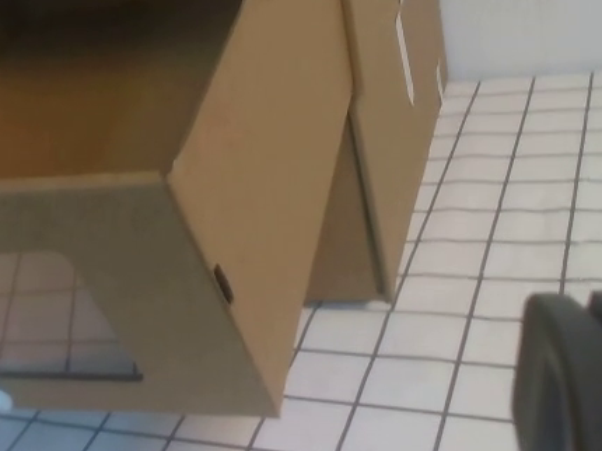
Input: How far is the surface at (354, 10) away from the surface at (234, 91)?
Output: 17.9 centimeters.
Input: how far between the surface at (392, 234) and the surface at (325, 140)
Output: 16.0 centimeters.
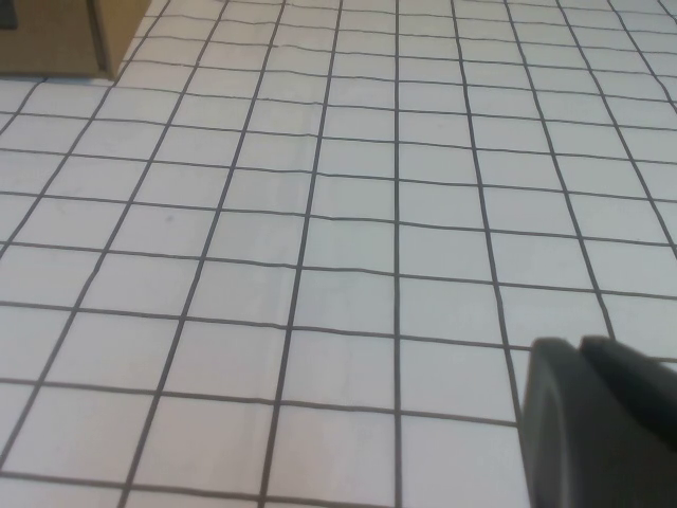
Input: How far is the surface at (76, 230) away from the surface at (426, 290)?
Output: 17.9 centimeters.
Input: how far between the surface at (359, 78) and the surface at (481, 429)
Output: 28.7 centimeters.
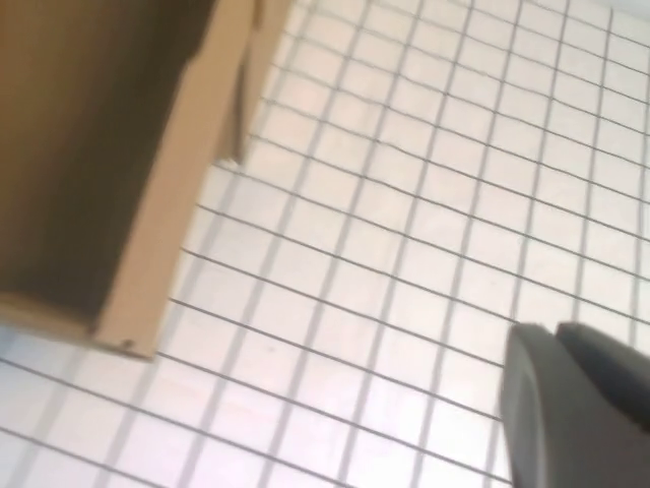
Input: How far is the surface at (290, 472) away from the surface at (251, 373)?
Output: 7.2 centimeters.
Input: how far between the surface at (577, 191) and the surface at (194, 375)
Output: 36.7 centimeters.
